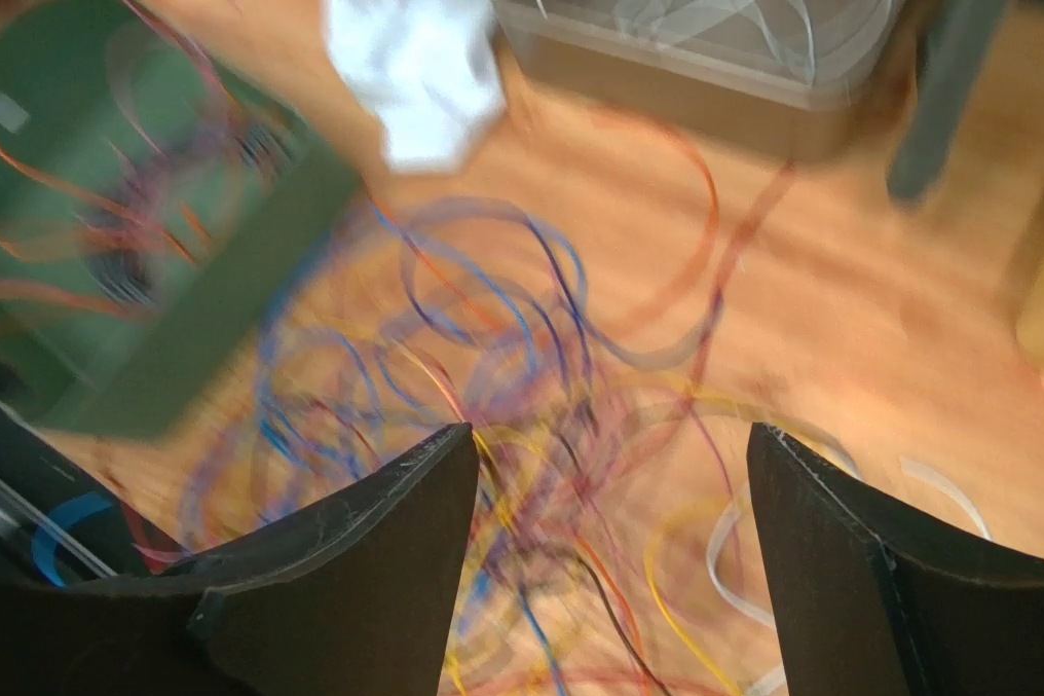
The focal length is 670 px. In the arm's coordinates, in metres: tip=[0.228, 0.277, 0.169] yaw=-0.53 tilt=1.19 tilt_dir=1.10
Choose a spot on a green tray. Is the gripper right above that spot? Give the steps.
Green tray: pixel (112, 371)
Going straight down, the gripper lands at: (669, 509)
Gap right in the picture ~ -0.237 m
Gap up in the picture ~ 0.057 m
Picture right, in the arm's axes = (cos(yaw), sin(yaw)) = (cos(-0.53), sin(-0.53)) = (0.863, -0.506)
Picture up, in the arm's axes = (-sin(yaw), cos(yaw)) = (0.506, 0.863)
Move = gap right * picture right + gap up * picture up = -0.237 * (0.863, -0.506) + 0.057 * (0.506, 0.863) = (-0.176, 0.169) m
Goal = tip + move = (0.228, 0.277) + (-0.176, 0.169) = (0.052, 0.446) m
Length of the move = sqrt((-0.176)**2 + 0.169**2) = 0.244 m
Lined up (within 0.02 m)? 0.244 >= 0.02, so no
